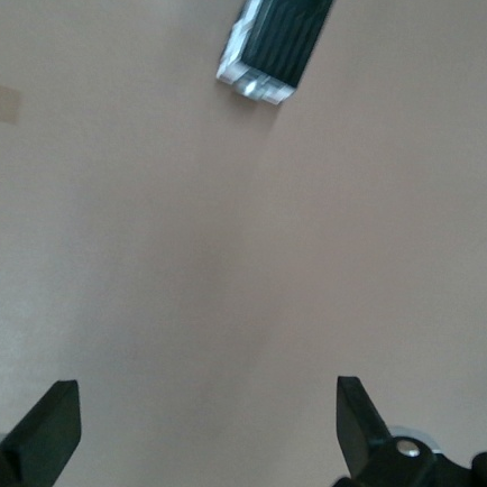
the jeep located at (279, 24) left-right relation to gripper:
right
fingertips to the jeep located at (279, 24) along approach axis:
4.5 inches
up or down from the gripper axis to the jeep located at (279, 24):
up
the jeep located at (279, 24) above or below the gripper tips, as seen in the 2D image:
above
